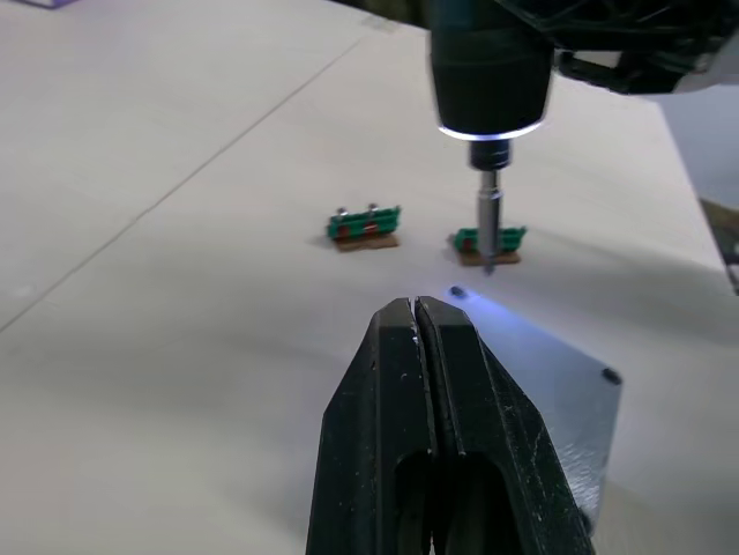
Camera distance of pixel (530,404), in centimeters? 6.7 cm
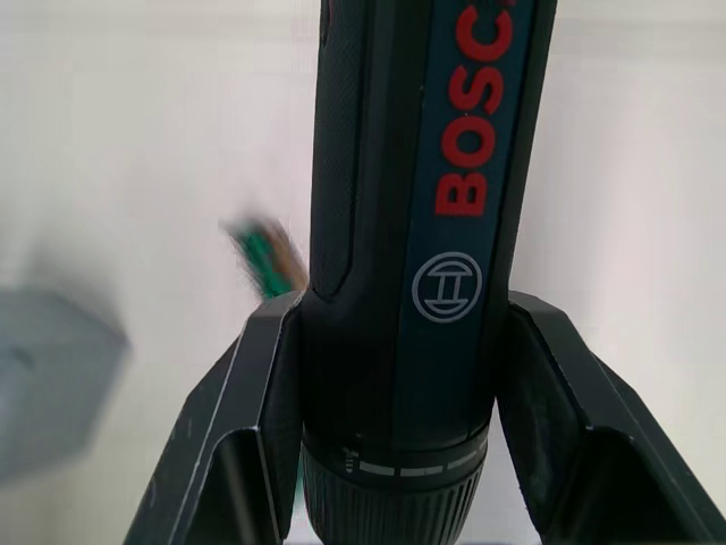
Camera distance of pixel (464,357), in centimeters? 7.1 cm
